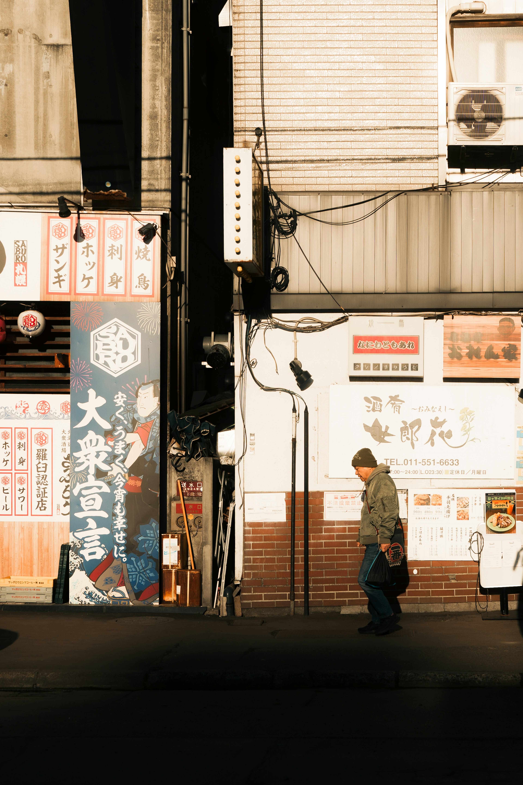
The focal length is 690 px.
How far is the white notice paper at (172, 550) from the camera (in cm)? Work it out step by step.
Opposite edges: (170, 534), (170, 566)
True size ≈ 43.1 cm
Size in the image = 566 − 534 = 32 px
Depth = focal length × true size ÷ size in the image = 690 × 43.1 ÷ 32 = 929.3 cm
